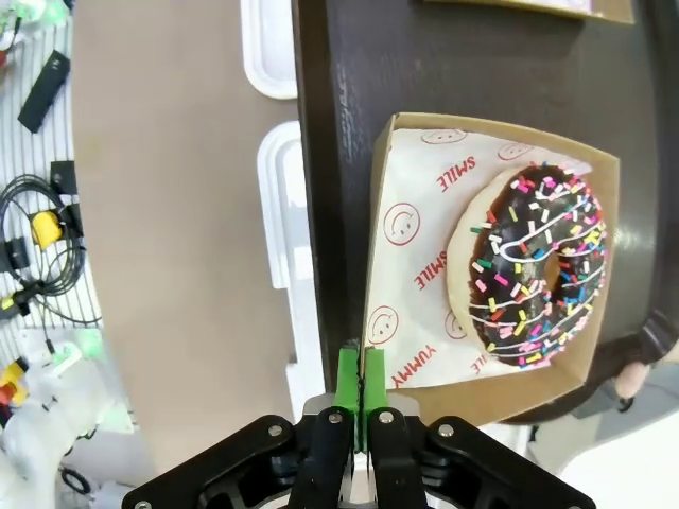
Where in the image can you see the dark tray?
(350, 159)

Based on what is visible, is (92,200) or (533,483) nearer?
(533,483)

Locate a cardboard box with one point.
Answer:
(424,266)

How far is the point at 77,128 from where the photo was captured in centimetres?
39.1

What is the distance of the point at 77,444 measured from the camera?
5.142 ft

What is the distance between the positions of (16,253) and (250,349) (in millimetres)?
535

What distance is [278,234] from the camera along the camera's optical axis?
0.414m

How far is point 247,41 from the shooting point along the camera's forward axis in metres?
0.358

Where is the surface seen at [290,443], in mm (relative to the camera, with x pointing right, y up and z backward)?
(-13, -47, -93)

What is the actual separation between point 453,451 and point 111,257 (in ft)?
1.572

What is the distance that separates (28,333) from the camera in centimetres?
59.7

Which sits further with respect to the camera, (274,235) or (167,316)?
(167,316)

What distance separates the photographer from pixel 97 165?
40.6 centimetres

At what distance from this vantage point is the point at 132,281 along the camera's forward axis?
44.4 centimetres

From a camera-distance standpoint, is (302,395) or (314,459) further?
(302,395)

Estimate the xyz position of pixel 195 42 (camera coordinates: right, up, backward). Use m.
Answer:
(-0.169, 0.259, -0.376)

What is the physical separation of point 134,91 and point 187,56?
78 mm

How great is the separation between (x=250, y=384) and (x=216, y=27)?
1.479 feet

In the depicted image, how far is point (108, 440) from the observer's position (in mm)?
1560
